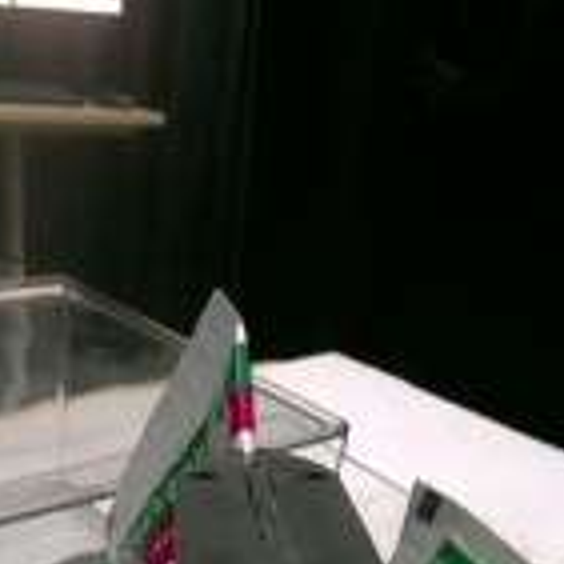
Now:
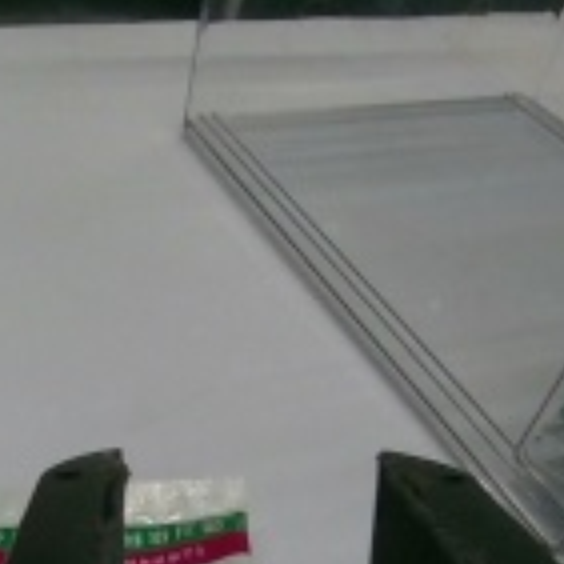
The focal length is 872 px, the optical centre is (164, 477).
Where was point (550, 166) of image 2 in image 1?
[53, 530]
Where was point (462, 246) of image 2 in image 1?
out of view
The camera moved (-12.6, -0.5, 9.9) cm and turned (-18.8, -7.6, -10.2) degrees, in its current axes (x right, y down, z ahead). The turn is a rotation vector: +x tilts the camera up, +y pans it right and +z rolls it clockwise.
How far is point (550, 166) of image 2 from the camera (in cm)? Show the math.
Match in image 1: (53, 530)
Lens distortion: small
Corrected for the turn = (53, 530) rotated by (18.8, 7.6, 10.2) degrees = (186, 229)
Disparity in x = 186 − 550 = -364 px
Pixels from centre = 186 − 164 = 22 px
Depth = (focal length × move right − pixels from centre × move ahead) ÷ disparity = (872 × (-12.6) − 22 × 9.9) ÷ (-364) = (-10987.2 − 217.8) ÷ (-364) = -11205 ÷ (-364) = 30.8 cm
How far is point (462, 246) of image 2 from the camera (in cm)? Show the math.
Match in image 1: out of view, so can't triangulate
Depth by eye ≈ 26.0 cm
